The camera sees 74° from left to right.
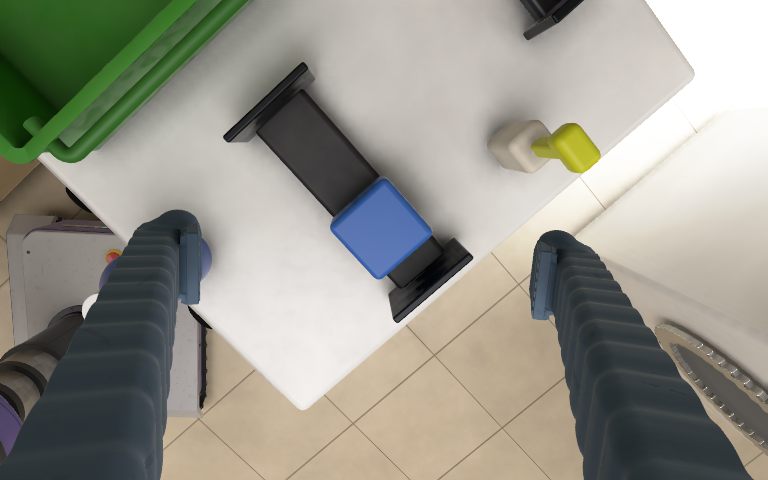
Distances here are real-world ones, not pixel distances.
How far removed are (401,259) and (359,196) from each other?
0.09 metres

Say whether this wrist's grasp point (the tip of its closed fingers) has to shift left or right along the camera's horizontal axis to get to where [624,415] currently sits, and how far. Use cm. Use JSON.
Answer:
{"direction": "right", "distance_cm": 6.0}

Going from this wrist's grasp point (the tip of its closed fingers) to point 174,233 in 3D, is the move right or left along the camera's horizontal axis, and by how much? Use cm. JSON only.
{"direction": "left", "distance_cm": 10.0}

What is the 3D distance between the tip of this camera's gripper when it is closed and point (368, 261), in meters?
0.29

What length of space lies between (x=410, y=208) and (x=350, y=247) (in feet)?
0.27

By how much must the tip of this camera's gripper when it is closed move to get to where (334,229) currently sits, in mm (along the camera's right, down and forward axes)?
(-48, -23, 282)

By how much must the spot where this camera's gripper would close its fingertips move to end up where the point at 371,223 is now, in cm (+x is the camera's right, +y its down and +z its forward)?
(-0.6, -3.0, 28.2)

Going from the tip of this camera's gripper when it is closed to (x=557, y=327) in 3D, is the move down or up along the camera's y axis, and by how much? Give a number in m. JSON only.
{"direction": "down", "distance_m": 0.030}

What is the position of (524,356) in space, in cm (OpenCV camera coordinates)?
(45.5, 37.7, 164.6)

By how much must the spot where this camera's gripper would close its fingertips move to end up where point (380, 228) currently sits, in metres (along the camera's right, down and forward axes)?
(0.005, -0.025, 0.284)

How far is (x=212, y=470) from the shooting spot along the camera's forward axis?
1667mm

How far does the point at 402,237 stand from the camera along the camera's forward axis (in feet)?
1.94

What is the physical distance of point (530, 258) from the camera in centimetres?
158.4

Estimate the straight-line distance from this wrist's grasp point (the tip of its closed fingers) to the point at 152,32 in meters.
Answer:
0.34

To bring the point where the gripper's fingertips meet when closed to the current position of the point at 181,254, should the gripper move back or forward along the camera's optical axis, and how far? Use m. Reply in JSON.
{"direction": "back", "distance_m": 0.050}

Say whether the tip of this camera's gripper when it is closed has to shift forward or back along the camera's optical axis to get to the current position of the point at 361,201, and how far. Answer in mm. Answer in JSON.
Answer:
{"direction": "forward", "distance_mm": 278}

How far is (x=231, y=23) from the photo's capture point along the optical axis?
2.034 feet

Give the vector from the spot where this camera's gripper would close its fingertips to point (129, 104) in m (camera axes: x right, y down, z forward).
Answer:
(-0.238, -0.143, 0.190)

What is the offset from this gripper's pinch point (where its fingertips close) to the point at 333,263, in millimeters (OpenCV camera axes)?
(-59, 20, 381)

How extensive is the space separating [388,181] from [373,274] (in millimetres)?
110
